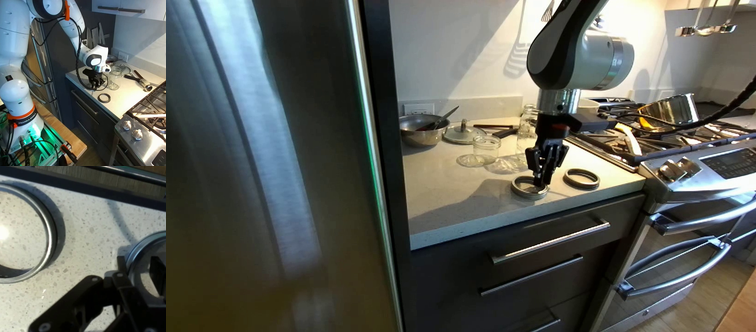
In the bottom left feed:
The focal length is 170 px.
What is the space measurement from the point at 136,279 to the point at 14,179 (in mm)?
150

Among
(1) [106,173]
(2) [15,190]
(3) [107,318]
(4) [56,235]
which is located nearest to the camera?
(2) [15,190]

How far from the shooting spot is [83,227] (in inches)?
6.51

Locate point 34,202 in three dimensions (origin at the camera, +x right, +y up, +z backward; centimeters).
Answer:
(-4.0, 3.9, -14.8)

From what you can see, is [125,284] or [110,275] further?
[110,275]

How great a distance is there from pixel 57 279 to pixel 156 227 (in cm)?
11.4

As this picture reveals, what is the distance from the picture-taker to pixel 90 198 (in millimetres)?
158

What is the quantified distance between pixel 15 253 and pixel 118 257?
9.9cm

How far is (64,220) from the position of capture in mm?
164

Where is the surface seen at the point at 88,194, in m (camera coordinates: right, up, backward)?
(0.006, 0.051, -0.158)

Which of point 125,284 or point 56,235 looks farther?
point 56,235

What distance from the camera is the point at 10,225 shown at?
0.167 meters

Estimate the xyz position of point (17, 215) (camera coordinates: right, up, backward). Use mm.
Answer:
(-58, 31, -164)

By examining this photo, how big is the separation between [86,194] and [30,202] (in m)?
0.049

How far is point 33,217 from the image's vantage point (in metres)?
0.164

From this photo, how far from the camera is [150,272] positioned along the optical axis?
163mm

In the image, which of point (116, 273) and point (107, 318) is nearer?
point (116, 273)

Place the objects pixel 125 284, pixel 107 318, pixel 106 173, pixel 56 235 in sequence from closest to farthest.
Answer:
pixel 125 284, pixel 56 235, pixel 107 318, pixel 106 173

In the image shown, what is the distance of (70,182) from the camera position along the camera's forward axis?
6.43 inches

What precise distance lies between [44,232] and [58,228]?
0.014 metres

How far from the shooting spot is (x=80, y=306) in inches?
3.79

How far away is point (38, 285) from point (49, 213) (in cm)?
7.5

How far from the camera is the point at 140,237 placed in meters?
0.166
